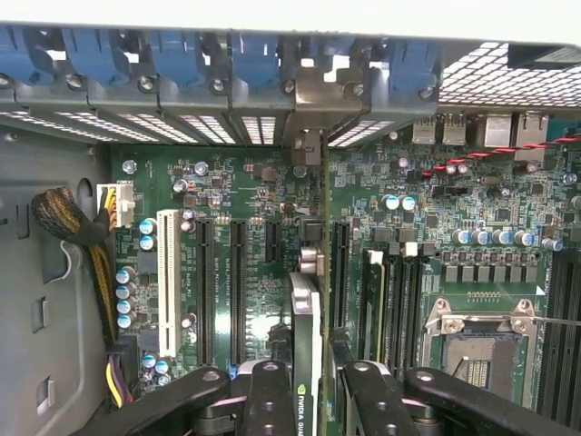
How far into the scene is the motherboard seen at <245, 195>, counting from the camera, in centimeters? 21.5 centimeters.
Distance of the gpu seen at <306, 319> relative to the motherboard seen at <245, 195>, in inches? Estimated: 4.0 inches.
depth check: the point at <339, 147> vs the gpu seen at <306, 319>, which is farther My answer is the point at <339, 147>.
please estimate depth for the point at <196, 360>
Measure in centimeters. 22.3 centimeters.
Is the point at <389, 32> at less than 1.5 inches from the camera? No
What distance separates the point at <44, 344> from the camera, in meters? 0.161 meters.
